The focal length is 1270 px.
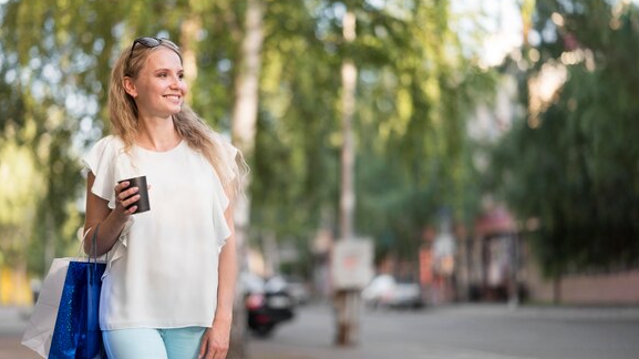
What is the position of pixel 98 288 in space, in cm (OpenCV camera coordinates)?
(-64, 32, 371)

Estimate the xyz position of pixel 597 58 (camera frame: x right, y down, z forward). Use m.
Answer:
(3.67, -1.60, 16.78)

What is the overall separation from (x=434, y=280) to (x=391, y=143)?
163 feet

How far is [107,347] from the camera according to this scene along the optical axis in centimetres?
363

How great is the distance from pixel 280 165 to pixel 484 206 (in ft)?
122

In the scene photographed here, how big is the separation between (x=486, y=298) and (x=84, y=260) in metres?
58.7

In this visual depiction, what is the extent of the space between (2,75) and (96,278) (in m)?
13.6

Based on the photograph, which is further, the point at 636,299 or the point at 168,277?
the point at 636,299

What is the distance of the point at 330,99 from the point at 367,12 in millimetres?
3365

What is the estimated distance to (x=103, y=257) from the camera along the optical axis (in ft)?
12.4

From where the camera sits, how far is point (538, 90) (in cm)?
2308

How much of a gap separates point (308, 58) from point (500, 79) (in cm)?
294

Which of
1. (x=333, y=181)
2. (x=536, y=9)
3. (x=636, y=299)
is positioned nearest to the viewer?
(x=536, y=9)

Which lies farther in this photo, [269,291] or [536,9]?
[269,291]

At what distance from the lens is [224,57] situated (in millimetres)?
17401

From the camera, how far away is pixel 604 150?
905 inches

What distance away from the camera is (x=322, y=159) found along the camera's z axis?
2069 centimetres

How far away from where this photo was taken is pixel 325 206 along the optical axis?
2317 cm

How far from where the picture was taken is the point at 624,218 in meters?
32.1

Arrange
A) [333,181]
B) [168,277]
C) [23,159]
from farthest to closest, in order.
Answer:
[333,181] → [23,159] → [168,277]

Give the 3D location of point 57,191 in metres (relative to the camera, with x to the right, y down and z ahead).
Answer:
(-3.89, 0.17, 18.86)

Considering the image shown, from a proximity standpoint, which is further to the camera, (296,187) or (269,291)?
(269,291)

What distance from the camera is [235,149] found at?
3.90m
